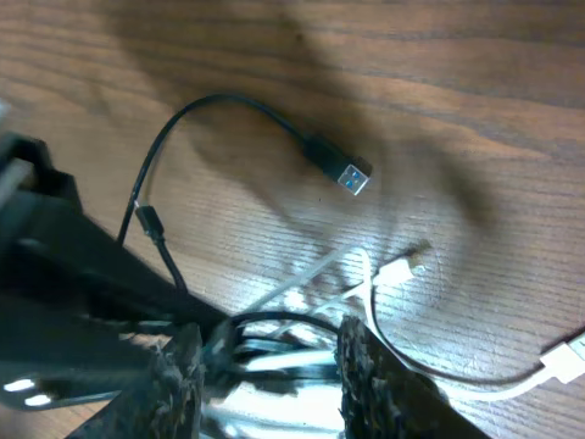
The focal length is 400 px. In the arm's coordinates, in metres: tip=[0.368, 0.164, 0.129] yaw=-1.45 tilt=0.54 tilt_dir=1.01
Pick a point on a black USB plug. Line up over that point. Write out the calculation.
Black USB plug: pixel (346, 168)
Spot straight below the gripper: (366, 259)
Error right in the image ≈ -0.011 m
Error up in the image ≈ 0.049 m
Image right, in the arm's axes = (cos(yaw), sin(yaw)) = (cos(-1.45), sin(-1.45)) = (0.121, -0.993)
Image up, in the arm's axes = (-sin(yaw), cos(yaw)) = (0.993, 0.121)
Move = error right × image right + error up × image up = -0.011 × (0.121, -0.993) + 0.049 × (0.993, 0.121) = (0.047, 0.017) m
Goal = tip + move = (0.368, 0.164) + (0.047, 0.017) = (0.415, 0.181) m
Length of the move = √(0.047² + 0.017²) = 0.050 m
Already lined up (within 0.02 m)? 0.050 ≥ 0.02, so no
